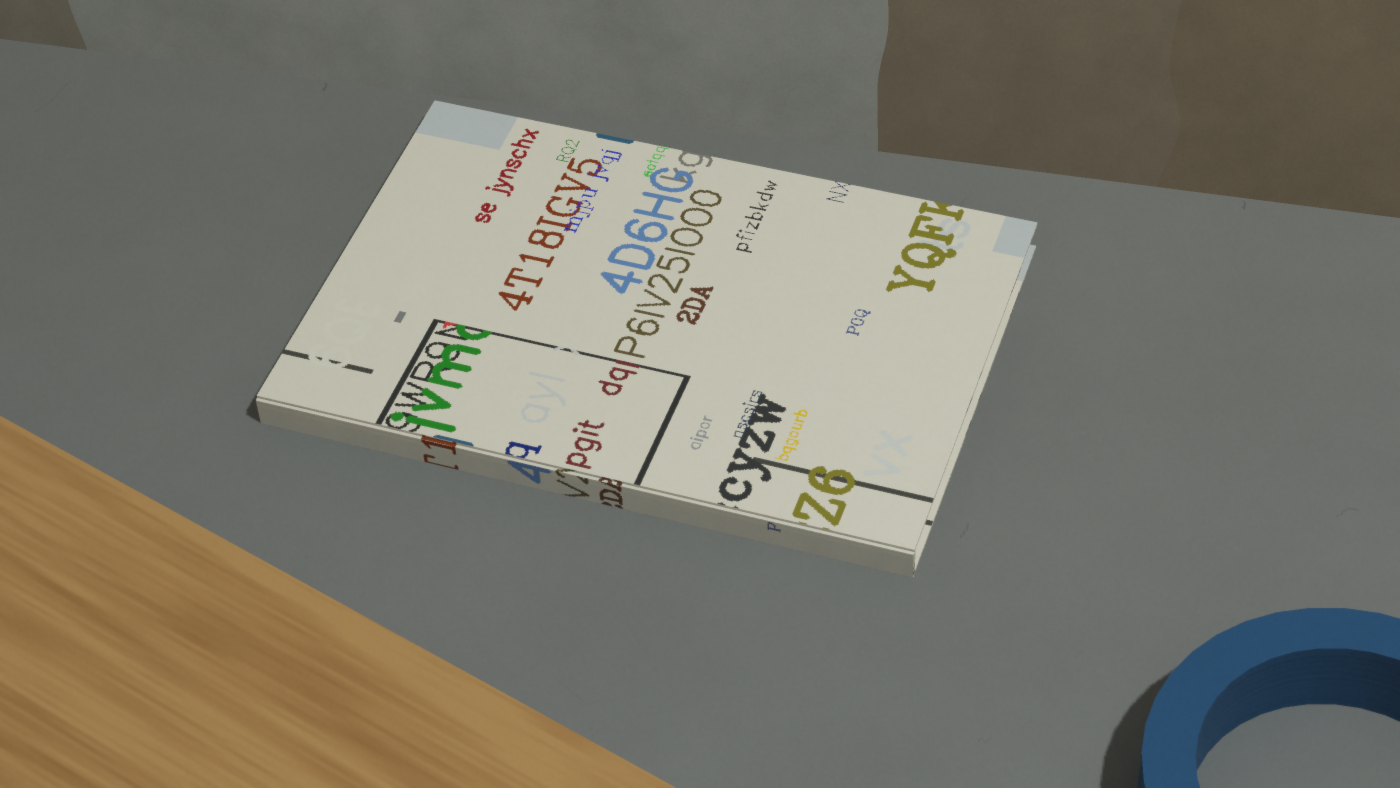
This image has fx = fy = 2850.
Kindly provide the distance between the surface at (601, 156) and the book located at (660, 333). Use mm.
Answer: approx 80 millimeters
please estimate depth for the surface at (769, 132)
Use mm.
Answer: Somewhere near 1201 millimeters.
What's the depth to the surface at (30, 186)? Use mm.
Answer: The surface at (30, 186) sits about 910 millimeters away.
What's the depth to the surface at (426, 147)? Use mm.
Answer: The surface at (426, 147) sits about 899 millimeters away.
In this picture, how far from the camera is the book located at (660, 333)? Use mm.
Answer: It's 839 millimeters away.
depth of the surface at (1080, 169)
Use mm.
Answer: I'd estimate 1176 millimeters.
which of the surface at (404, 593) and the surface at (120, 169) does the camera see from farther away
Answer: The surface at (120, 169), it's more distant.
